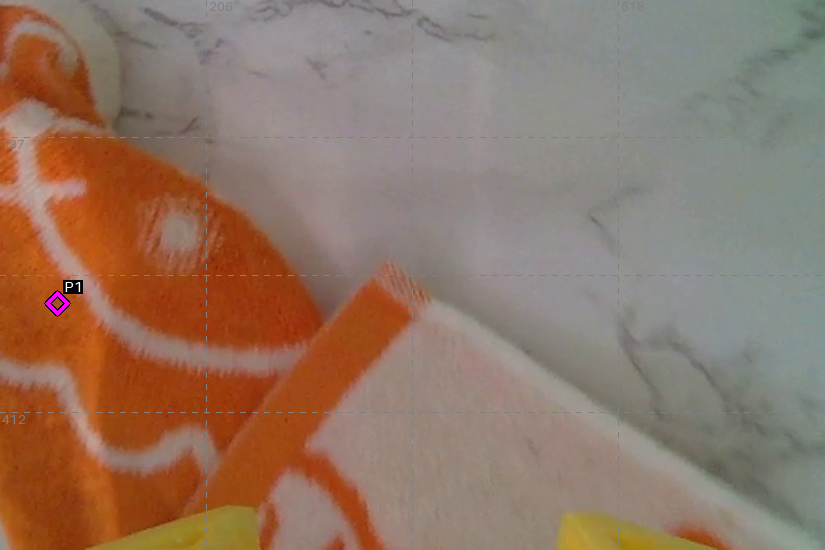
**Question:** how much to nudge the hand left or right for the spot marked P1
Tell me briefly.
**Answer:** Approximately 9 cm left.

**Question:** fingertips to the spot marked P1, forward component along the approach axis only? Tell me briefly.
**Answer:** Approximately 8 cm.

